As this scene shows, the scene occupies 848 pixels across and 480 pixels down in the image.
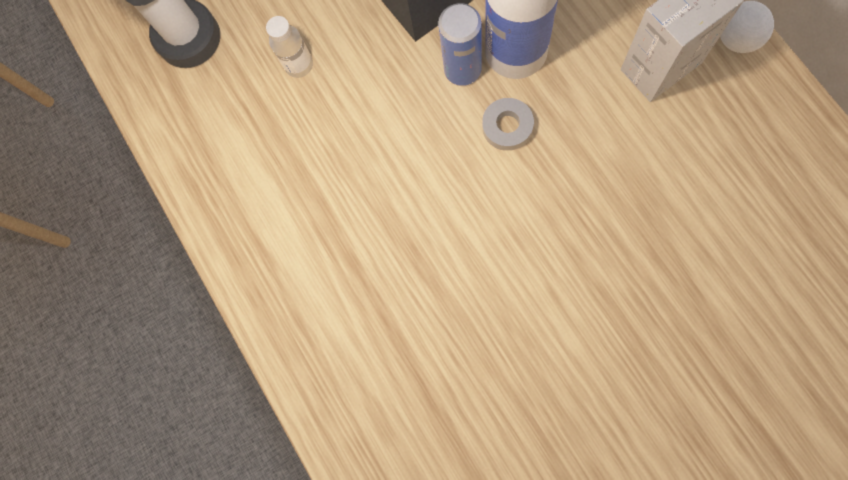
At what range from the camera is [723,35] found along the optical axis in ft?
3.055

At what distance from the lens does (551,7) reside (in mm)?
825

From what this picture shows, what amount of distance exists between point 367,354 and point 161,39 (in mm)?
539

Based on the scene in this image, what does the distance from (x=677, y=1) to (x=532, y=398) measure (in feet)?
1.675

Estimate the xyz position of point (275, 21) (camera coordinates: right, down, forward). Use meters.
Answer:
(-0.194, -0.285, 0.909)

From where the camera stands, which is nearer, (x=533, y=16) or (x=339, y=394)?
(x=533, y=16)

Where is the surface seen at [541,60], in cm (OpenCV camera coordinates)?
(16.1, -24.6, 95.5)

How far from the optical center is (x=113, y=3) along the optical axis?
41.68 inches

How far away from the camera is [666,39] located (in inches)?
32.28

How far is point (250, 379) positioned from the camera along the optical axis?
1.600 metres

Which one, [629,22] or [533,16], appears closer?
[533,16]

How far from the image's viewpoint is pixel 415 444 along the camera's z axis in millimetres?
887

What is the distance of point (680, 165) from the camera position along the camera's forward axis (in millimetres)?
935

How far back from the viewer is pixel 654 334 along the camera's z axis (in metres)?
0.891

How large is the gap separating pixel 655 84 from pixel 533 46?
16.9 cm

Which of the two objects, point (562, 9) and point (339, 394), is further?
point (562, 9)

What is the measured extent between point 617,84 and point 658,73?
0.085 metres

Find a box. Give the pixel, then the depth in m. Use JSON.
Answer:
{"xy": [674, 41], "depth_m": 0.808}
